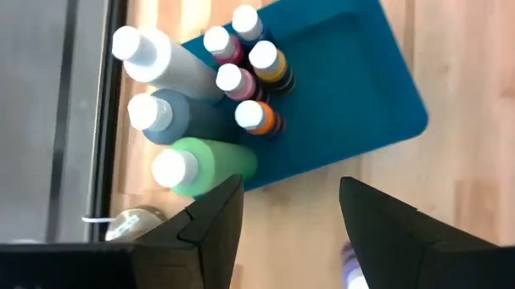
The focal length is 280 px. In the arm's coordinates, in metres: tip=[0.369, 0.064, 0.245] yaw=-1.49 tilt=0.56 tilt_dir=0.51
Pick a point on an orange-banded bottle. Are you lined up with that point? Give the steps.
Orange-banded bottle: at (260, 119)
Where the gripper would land: (324, 182)
Gap right in the picture ≈ -0.051 m
Gap up in the picture ≈ 0.057 m
Picture right, in the arm's axes = (cos(yaw), sin(yaw)) = (cos(-1.49), sin(-1.49)) = (0.081, -0.997)
Picture up, in the arm's axes = (-sin(yaw), cos(yaw)) = (0.997, 0.081)
Move = gap right × picture right + gap up × picture up = -0.051 × (0.081, -0.997) + 0.057 × (0.997, 0.081) = (0.053, 0.055) m
Target = tip + move = (0.369, 0.064) + (0.053, 0.055) = (0.422, 0.119) m
Distance to move = √(0.053² + 0.055²) = 0.076 m
Lined up (within 0.02 m)? 0.076 ≥ 0.02, so no
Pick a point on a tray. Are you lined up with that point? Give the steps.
Tray: at (352, 110)
Where the gripper would land: (324, 182)
Gap right in the picture ≈ 0.036 m
Gap up in the picture ≈ 0.085 m
Picture right, in the arm's axes = (cos(yaw), sin(yaw)) = (cos(-1.49), sin(-1.49)) = (0.081, -0.997)
Picture up, in the arm's axes = (-sin(yaw), cos(yaw)) = (0.997, 0.081)
Move = gap right × picture right + gap up × picture up = 0.036 × (0.081, -0.997) + 0.085 × (0.997, 0.081) = (0.088, -0.029) m
Target = tip + move = (0.369, 0.064) + (0.088, -0.029) = (0.457, 0.035) m
Distance to move = √(0.088² + (-0.029)²) = 0.093 m
Lined up (within 0.02 m)? 0.093 ≥ 0.02, so no
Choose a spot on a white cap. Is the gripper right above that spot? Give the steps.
White cap: at (175, 165)
Where the gripper would land: (324, 182)
Gap right in the picture ≈ -0.096 m
Gap up in the picture ≈ 0.013 m
Picture right, in the arm's axes = (cos(yaw), sin(yaw)) = (cos(-1.49), sin(-1.49)) = (0.081, -0.997)
Picture up, in the arm's axes = (-sin(yaw), cos(yaw)) = (0.997, 0.081)
Move = gap right × picture right + gap up × picture up = -0.096 × (0.081, -0.997) + 0.013 × (0.997, 0.081) = (0.005, 0.097) m
Target = tip + move = (0.369, 0.064) + (0.005, 0.097) = (0.374, 0.161) m
Distance to move = √(0.005² + 0.097²) = 0.097 m
Lined up (within 0.02 m)? 0.097 ≥ 0.02, so no
